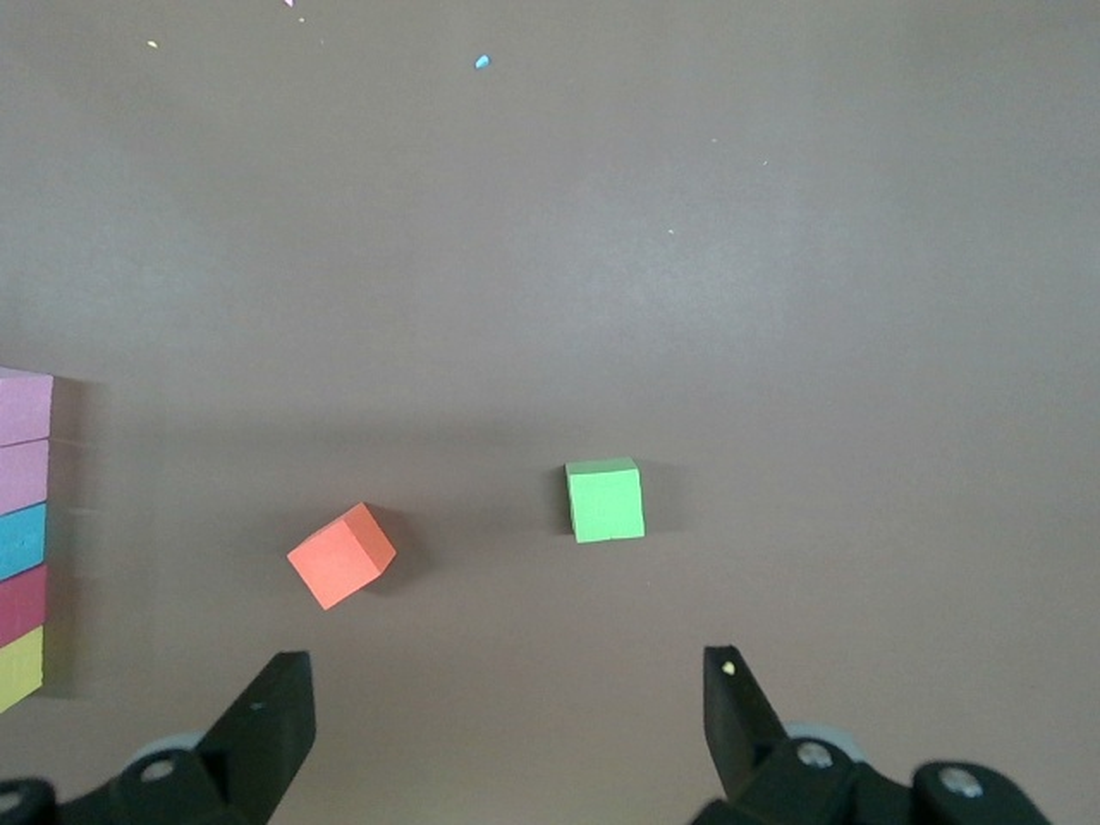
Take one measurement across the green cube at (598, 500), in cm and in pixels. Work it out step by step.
True size ≈ 6.1 cm
Edge pixels: (570, 503), (642, 496)
Size in pixels = sqrt((642 - 570)^2 + (503 - 496)^2) = 72 px
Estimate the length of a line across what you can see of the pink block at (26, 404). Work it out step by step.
True size ≈ 6.1 cm
Edge pixels: (26, 372), (26, 440)
Size in pixels = 440 - 372 = 68 px
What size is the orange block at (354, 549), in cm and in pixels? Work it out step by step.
True size ≈ 7.6 cm
Edge pixels: (306, 582), (380, 532)
Size in pixels = sqrt((380 - 306)^2 + (582 - 532)^2) = 89 px
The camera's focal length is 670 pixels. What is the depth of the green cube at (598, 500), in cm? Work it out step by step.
Depth = focal length * true size / size in pixels = 670 * 6.1 / 72 = 56.8 cm
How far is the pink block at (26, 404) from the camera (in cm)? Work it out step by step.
Depth = focal length * true size / size in pixels = 670 * 6.1 / 68 = 60.1 cm
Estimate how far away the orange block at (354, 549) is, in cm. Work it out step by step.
Depth = focal length * true size / size in pixels = 670 * 7.6 / 89 = 57.2 cm
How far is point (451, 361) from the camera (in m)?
0.608
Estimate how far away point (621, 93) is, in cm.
57.8
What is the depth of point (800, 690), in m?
0.643
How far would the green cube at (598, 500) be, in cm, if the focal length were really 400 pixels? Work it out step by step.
Depth = focal length * true size / size in pixels = 400 * 6.1 / 72 = 33.9 cm
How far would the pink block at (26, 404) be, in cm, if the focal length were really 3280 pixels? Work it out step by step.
Depth = focal length * true size / size in pixels = 3280 * 6.1 / 68 = 294.2 cm
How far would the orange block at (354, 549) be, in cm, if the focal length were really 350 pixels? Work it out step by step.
Depth = focal length * true size / size in pixels = 350 * 7.6 / 89 = 29.9 cm
